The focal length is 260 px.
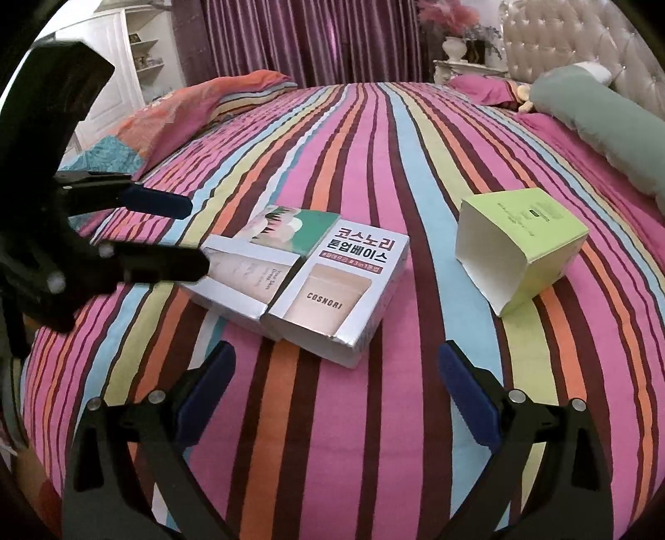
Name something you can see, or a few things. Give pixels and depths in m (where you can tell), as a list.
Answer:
- lime box [519, 249]: 0.101 m
- purple curtain [299, 37]
- striped cover [353, 175]: 0.265 m

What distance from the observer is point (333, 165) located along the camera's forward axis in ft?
0.946

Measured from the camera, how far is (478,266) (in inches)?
5.48

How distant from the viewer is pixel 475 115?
1.503 ft

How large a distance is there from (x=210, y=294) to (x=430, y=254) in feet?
0.486

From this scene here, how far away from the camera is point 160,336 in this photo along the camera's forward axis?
0.500 feet

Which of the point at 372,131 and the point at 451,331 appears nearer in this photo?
the point at 451,331

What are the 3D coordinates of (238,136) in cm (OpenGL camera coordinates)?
(-22.1, 30.2, -47.9)

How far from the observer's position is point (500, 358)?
0.114 meters

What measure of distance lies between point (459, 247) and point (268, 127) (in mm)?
498

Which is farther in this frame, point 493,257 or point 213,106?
point 213,106

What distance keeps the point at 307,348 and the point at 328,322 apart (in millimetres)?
28

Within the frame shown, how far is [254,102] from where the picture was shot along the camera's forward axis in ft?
2.600

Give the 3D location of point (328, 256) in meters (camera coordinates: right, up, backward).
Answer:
(-0.005, 0.009, -0.139)

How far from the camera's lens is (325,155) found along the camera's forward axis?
31.5 centimetres

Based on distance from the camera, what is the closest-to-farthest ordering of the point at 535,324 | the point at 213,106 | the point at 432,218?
the point at 535,324, the point at 432,218, the point at 213,106

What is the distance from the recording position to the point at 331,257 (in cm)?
13.9
